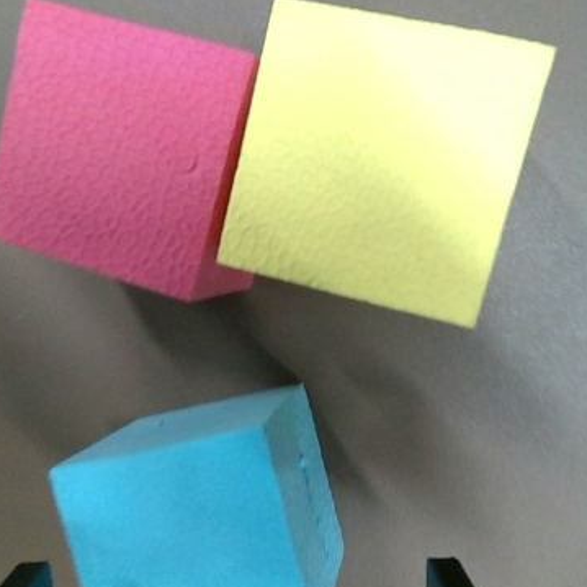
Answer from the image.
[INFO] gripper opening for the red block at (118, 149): 5.9 cm.
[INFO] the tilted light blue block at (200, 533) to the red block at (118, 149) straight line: 9.5 cm.
